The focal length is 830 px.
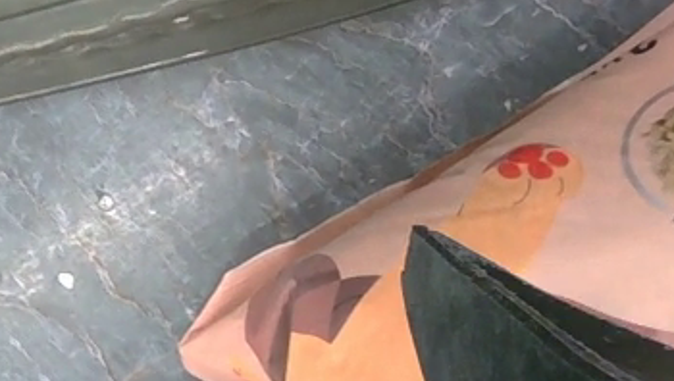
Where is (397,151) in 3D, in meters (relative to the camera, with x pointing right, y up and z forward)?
(0.022, 0.016, 0.335)

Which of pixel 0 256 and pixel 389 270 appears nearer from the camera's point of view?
pixel 389 270

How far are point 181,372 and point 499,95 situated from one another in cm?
17.6

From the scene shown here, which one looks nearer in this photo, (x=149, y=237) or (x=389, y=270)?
(x=389, y=270)

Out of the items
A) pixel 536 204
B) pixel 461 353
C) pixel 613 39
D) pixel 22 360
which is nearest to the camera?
pixel 461 353

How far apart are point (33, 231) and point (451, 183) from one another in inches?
6.95

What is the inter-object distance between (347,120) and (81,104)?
10.7 cm

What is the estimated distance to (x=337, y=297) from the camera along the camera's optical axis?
273 mm

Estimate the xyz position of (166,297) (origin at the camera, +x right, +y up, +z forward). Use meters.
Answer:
(-0.073, -0.046, 0.351)

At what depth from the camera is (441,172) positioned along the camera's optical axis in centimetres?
30.4

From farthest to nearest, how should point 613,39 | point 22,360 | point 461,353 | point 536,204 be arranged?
point 22,360 > point 613,39 > point 536,204 > point 461,353

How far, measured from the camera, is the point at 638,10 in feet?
1.055

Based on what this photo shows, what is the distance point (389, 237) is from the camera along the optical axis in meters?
0.276

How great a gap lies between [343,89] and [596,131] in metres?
0.098

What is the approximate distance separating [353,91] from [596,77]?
0.287 ft

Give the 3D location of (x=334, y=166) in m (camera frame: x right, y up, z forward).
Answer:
(-0.002, 0.010, 0.335)

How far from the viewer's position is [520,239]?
256 mm

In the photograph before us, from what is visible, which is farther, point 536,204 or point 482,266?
point 536,204

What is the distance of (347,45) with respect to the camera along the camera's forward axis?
0.321 m

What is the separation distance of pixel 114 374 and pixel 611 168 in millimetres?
224

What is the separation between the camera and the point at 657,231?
9.63 inches

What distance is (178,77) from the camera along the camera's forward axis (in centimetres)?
32.2

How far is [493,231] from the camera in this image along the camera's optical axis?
10.23 inches
